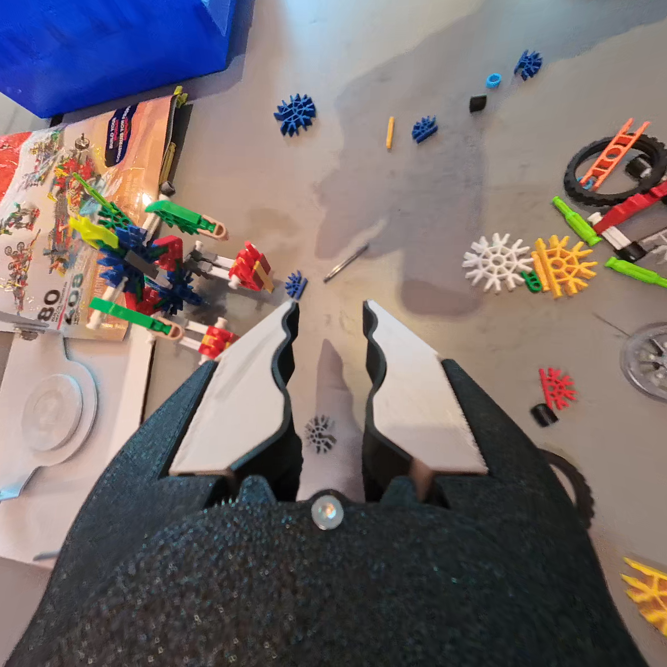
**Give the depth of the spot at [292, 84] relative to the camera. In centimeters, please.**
25.5 cm.

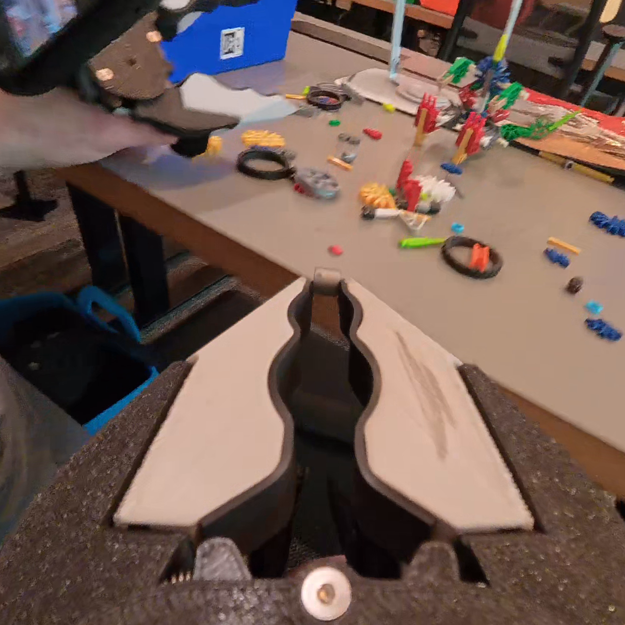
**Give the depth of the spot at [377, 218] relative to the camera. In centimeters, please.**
32.5 cm.

